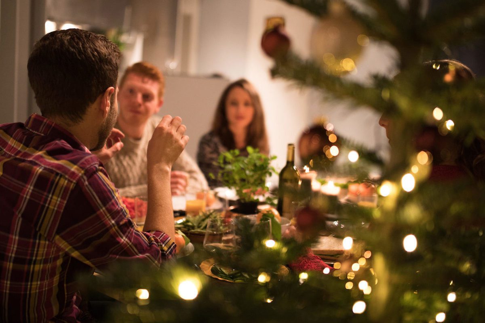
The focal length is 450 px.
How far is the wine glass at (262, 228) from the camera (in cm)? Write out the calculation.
Endpoints: (262, 219), (262, 241)
Actual span ≈ 2.8 cm
Apparent span = 241 - 219 = 22 px
Depth = focal length · actual span / apparent span = 450 · 2.8 / 22 = 57.3 cm
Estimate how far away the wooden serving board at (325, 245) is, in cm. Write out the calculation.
Endpoints: (311, 248), (343, 247)
Actual span ≈ 9.5 cm
Apparent span = √((343 - 311)² + (248 - 247)²) = 32 px
Depth = focal length · actual span / apparent span = 450 · 9.5 / 32 = 133.6 cm
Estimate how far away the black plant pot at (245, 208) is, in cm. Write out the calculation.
Endpoints: (232, 209), (257, 210)
Actual span ≈ 9.7 cm
Apparent span = √((257 - 232)² + (210 - 209)²) = 25 px
Depth = focal length · actual span / apparent span = 450 · 9.7 / 25 = 174.6 cm
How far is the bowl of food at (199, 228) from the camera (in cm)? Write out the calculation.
Endpoints: (215, 210), (191, 242)
Actual span ≈ 13.2 cm
Apparent span = √((215 - 191)² + (242 - 210)²) = 40 px
Depth = focal length · actual span / apparent span = 450 · 13.2 / 40 = 148.5 cm
